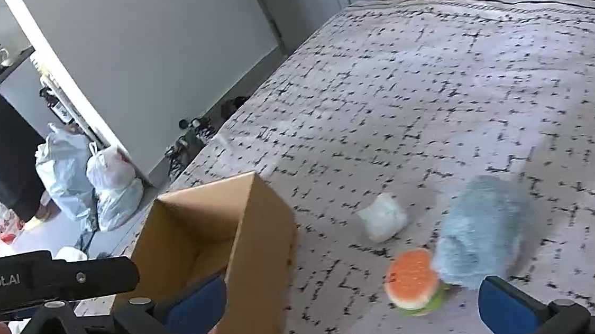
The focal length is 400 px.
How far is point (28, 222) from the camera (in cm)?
166.4
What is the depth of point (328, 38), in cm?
72.7
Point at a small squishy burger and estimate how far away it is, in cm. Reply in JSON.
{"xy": [414, 281], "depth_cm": 30.1}
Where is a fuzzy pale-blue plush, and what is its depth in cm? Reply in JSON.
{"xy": [485, 231], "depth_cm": 26.6}
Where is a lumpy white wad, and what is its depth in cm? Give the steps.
Location: (383, 217)
Opposite edges: (364, 233), (400, 205)
Size in pixels = √((400 - 364)² + (233 - 205)²) = 46 px
Real size ≈ 4.3 cm
Depth = focal length · real size / size in pixels = 400 · 4.3 / 46 = 37.4 cm
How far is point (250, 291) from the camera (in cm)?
31.7
